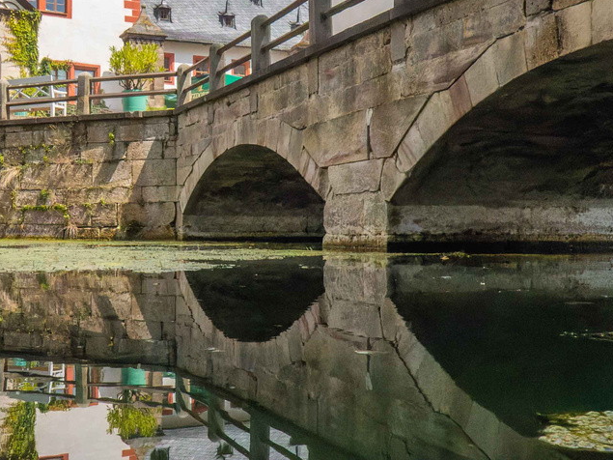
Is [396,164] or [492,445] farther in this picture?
[396,164]

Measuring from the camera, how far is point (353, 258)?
7.75 m

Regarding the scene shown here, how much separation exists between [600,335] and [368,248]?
16.7 feet

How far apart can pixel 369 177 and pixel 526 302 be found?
4006 mm

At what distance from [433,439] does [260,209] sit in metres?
12.0

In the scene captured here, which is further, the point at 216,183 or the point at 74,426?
the point at 216,183

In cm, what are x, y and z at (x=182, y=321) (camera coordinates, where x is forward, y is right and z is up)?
(358, -57, -41)

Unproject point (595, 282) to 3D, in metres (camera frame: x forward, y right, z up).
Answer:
(5.71, 1.93, -0.34)

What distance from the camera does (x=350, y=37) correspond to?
8197 mm

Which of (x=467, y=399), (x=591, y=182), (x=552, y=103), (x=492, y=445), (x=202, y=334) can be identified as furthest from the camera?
(x=591, y=182)

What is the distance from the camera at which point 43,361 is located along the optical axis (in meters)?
2.58

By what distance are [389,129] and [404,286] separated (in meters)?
2.90

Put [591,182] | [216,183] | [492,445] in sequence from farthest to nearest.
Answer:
[216,183]
[591,182]
[492,445]

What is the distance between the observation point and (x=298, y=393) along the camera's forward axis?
2.21 meters

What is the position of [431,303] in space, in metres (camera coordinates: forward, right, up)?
(4.22, 0.63, -0.37)

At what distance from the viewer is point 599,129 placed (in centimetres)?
810

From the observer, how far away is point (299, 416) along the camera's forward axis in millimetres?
1949

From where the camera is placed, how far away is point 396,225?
8385 mm

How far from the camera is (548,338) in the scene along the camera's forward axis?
3163 millimetres

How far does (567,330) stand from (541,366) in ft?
2.75

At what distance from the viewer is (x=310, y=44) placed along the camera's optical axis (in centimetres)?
898

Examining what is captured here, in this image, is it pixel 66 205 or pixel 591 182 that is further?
pixel 66 205

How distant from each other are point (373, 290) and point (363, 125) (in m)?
3.49
